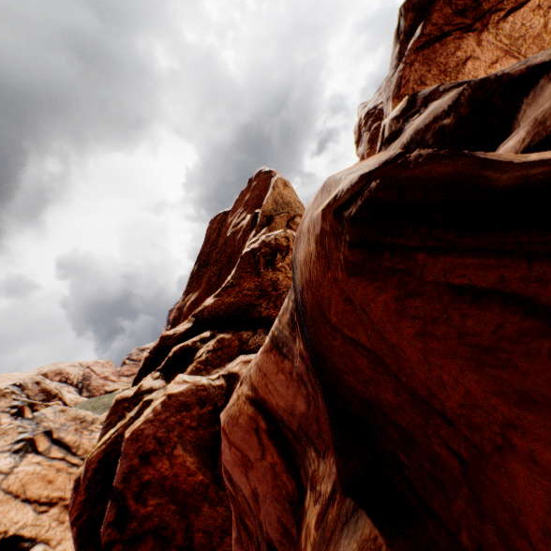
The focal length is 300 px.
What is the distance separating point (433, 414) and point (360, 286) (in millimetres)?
1316

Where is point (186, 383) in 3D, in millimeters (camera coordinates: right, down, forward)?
(-3230, 3948, 11002)

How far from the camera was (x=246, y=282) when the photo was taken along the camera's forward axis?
16.0 meters

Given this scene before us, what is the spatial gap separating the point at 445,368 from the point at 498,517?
102 centimetres

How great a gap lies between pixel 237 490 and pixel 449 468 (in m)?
5.74

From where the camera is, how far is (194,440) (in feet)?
33.2

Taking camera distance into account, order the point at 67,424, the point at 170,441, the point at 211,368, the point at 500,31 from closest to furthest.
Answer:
1. the point at 170,441
2. the point at 211,368
3. the point at 500,31
4. the point at 67,424

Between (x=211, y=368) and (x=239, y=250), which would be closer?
(x=211, y=368)

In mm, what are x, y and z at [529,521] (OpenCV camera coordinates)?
(1562, 1508, 1840)

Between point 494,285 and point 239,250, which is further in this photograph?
point 239,250

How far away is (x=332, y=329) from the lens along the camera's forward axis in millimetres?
3748

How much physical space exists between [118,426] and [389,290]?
13199mm

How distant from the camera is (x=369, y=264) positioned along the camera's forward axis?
10.3 feet

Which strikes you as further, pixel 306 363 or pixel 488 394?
pixel 306 363

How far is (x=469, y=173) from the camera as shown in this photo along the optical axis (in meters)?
2.84

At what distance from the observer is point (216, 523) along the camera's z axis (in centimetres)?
924

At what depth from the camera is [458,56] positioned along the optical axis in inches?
843

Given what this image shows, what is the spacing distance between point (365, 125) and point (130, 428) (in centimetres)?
3368

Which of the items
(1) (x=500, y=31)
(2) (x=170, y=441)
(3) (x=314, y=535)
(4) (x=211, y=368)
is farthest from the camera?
(1) (x=500, y=31)

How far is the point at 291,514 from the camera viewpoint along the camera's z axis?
17.8 feet

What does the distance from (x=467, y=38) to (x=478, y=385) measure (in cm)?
2860

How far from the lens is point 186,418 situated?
10.3 metres

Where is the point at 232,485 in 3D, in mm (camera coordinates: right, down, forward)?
(-965, 4773, 6847)
